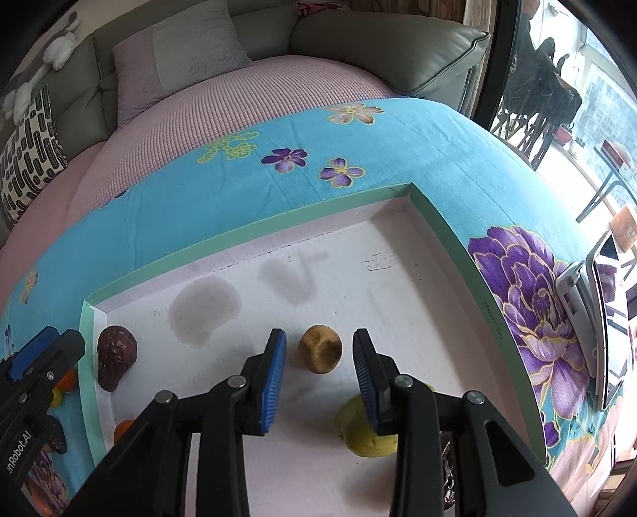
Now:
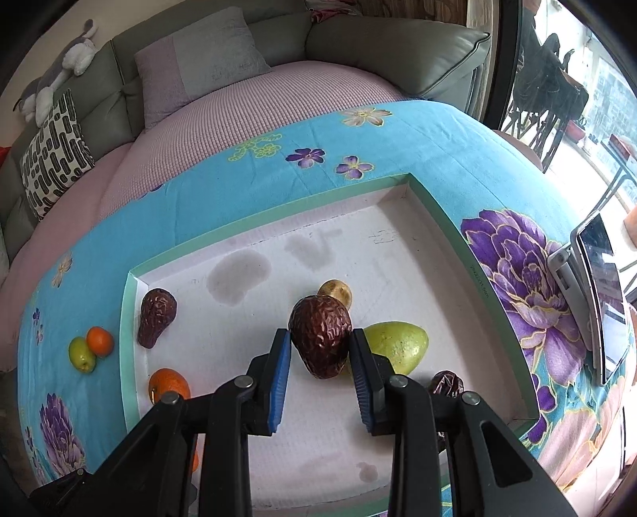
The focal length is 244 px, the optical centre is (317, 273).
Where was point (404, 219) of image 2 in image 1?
[403, 238]
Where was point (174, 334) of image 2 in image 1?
[136, 377]
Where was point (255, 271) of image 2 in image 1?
[222, 305]
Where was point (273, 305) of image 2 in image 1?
[245, 350]
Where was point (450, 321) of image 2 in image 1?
[458, 365]
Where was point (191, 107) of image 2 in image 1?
[165, 103]
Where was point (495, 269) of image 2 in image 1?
[505, 298]
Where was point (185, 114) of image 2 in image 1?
[159, 110]
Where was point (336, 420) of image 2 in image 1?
[326, 483]
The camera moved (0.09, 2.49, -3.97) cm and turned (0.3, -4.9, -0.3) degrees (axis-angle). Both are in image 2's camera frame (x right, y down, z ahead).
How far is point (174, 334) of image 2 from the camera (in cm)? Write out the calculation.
In image 1: (136, 377)
Lens distortion: too large to triangulate
Depth by eye: about 18.8 cm
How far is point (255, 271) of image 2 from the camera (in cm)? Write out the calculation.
In image 1: (222, 305)
Lens distortion: small
With the camera's turn undone = (222, 305) rotated by (-0.3, 4.9, 0.3) degrees = (245, 305)
Shift in y = 305 - 271 = 34 px
Pixels from centre = 305 - 273 = 32 px
Depth = (focal length * move down - pixels from centre * move ahead) / shift = (244 * 2.49 - 32 * (-3.97)) / 34 = (607.56 - (-127.04)) / 34 = 734.6 / 34 = 21.6 cm
